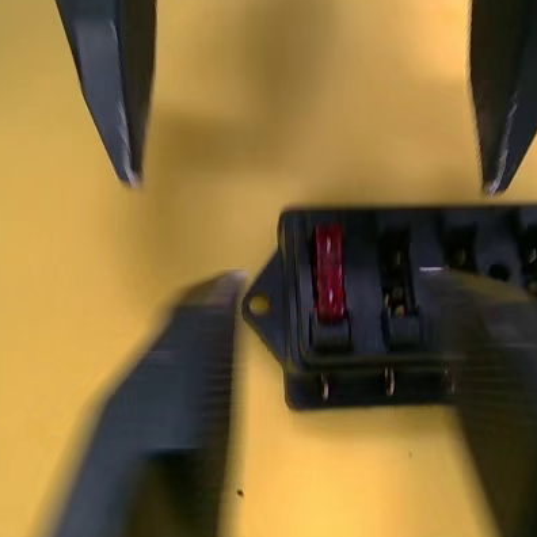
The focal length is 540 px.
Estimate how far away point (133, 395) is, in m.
0.065
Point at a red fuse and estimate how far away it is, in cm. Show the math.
Position in the image: (326, 235)
Edge pixels: (327, 225), (331, 320)
Apparent size = sqrt((331 - 327)^2 + (320 - 225)^2) = 95 px
Actual size: about 2.2 cm
Depth = focal length * actual size / apparent size = 540 * 2.2 / 95 = 12.5 cm
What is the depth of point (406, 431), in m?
0.129
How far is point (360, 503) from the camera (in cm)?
12.3
